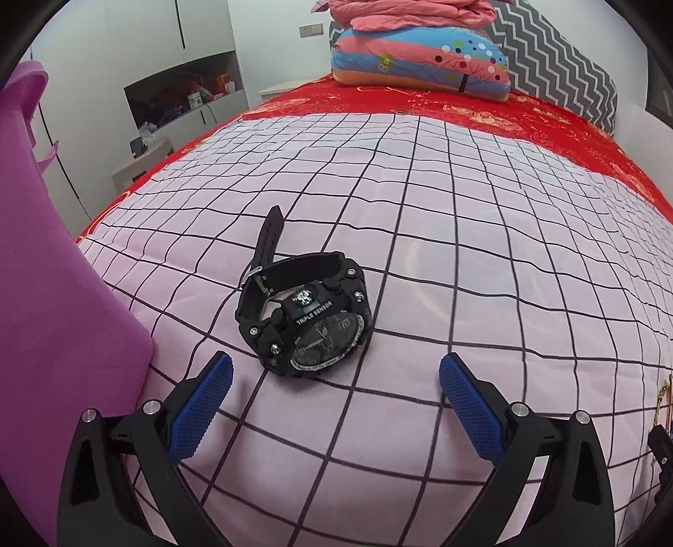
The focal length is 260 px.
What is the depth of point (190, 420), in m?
0.067
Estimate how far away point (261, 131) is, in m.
0.405
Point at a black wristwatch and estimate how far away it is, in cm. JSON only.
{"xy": [319, 342], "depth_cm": 11.4}
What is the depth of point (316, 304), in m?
0.099
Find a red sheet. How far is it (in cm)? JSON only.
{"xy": [526, 118], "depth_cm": 52.5}
